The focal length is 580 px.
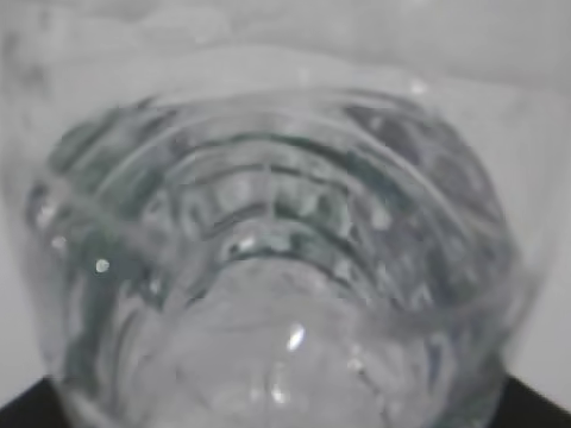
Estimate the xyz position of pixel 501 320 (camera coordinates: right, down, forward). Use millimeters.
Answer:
(101, 50, 280)

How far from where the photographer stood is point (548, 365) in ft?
0.853

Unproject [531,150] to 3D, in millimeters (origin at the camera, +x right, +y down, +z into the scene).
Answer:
(164, -43, 394)

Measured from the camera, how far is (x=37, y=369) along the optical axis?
0.820 ft

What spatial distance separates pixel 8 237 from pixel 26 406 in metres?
0.258

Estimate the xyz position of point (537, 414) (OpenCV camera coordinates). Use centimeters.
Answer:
(3.1, 2.5, 7.5)

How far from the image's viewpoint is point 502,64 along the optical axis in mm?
439

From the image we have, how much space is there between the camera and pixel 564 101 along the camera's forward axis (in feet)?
1.446

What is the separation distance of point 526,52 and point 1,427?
0.445 meters

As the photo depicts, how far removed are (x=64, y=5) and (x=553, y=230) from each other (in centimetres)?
37.8

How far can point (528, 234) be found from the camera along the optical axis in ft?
1.078

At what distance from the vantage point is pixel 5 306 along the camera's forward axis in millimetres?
275

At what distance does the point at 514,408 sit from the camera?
0.251ft

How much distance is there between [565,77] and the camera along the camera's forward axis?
0.448 meters

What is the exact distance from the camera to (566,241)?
32.3 centimetres
